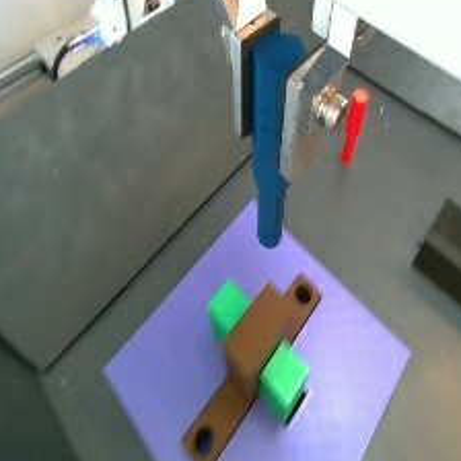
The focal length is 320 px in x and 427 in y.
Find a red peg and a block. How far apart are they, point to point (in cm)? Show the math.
Red peg: pixel (361, 95), depth: about 46.3 cm
Block: pixel (282, 383), depth: about 27.3 cm
Gap across the image: about 26.6 cm
Depth gap = 46.3 - 27.3 = 19.0 cm
Straight-line distance = sqrt(gap across the image^2 + depth gap^2) = sqrt(26.6^2 + 19.0^2) = 32.7 cm
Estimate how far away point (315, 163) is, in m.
0.538
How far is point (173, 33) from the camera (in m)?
0.460
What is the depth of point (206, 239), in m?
0.470
